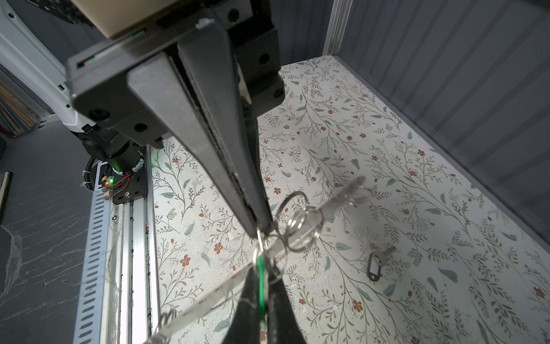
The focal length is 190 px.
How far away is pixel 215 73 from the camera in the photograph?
79 millimetres

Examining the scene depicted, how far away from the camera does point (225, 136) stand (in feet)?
0.255

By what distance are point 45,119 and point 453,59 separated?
1124mm

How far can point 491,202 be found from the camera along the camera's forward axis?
425 millimetres

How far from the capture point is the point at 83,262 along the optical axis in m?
0.367

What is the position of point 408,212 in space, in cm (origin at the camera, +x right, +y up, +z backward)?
(31.0, -9.2, -41.6)

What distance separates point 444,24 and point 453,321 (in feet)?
1.893

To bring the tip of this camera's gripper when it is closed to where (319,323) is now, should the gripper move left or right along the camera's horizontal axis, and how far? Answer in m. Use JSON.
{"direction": "right", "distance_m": 0.091}

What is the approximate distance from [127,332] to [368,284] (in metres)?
0.411

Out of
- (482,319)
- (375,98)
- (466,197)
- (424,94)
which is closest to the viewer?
(482,319)

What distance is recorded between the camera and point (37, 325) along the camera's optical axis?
31.6 centimetres

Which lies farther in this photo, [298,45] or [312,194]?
[298,45]

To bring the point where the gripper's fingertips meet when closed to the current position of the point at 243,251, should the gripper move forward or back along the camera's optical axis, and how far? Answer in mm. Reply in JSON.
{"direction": "forward", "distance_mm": 282}

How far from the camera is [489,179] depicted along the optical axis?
457 millimetres

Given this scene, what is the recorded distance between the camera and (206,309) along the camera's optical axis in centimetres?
32.0

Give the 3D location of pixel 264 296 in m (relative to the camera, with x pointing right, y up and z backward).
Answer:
(0.000, -0.045, -0.072)

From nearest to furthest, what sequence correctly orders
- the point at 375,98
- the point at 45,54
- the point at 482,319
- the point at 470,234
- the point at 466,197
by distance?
1. the point at 45,54
2. the point at 482,319
3. the point at 470,234
4. the point at 466,197
5. the point at 375,98

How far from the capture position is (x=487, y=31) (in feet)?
1.287

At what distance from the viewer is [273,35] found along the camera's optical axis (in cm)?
10.7

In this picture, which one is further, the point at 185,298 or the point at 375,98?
the point at 375,98

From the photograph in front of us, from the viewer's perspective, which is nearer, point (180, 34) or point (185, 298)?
point (180, 34)

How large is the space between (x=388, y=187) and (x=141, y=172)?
1.935 ft

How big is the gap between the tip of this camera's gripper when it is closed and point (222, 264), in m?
0.307

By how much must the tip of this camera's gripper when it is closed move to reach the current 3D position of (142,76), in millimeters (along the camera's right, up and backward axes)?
(-49, 85, 16)

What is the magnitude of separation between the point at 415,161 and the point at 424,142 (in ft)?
0.258

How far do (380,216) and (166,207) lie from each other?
465mm

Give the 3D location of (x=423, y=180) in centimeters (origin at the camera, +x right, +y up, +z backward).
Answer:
(37.8, -2.9, -45.9)
